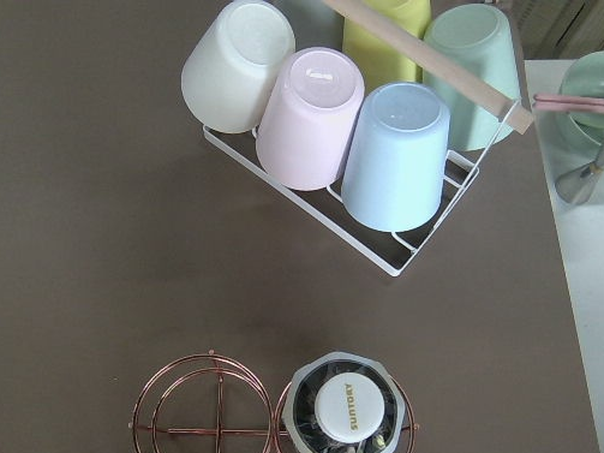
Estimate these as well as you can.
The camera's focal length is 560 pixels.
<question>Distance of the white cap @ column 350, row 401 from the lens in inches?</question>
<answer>13.6 inches</answer>
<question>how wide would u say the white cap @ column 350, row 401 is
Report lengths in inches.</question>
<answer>1.7 inches</answer>
